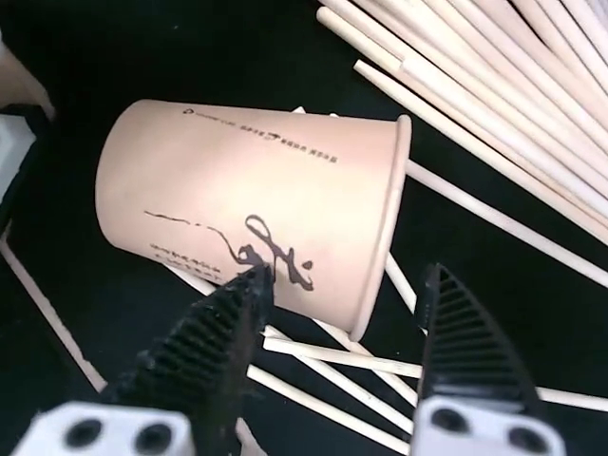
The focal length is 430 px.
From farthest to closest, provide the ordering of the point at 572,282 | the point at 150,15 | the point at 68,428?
the point at 572,282
the point at 150,15
the point at 68,428

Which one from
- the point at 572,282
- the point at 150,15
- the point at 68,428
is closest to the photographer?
the point at 68,428

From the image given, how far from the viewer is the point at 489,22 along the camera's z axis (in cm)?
16.0

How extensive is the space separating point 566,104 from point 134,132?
6.37 inches

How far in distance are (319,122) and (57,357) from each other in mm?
166

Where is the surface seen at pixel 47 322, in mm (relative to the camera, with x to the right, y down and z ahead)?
(-113, 45, 195)

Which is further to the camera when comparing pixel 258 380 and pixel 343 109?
pixel 258 380

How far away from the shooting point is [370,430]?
0.219 metres

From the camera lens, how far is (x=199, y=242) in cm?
13.0

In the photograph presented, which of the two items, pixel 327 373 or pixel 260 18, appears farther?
pixel 327 373

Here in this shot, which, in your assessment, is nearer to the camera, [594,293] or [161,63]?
[161,63]

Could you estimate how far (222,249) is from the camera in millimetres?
128

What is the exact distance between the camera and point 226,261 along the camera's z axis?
5.12 inches

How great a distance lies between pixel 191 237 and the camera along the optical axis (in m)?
0.130

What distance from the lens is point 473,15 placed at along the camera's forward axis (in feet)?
0.523

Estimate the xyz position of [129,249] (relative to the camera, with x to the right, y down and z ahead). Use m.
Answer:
(-0.057, 0.009, 0.147)

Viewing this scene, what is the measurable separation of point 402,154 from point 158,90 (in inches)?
4.01

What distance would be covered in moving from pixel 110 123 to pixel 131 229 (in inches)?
2.19

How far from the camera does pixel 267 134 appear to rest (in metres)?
0.129

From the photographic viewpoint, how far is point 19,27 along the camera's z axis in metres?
0.158

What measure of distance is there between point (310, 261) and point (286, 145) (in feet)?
0.113

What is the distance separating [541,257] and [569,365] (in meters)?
0.061

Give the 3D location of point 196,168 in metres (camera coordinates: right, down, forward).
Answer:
(-0.030, -0.016, 0.128)
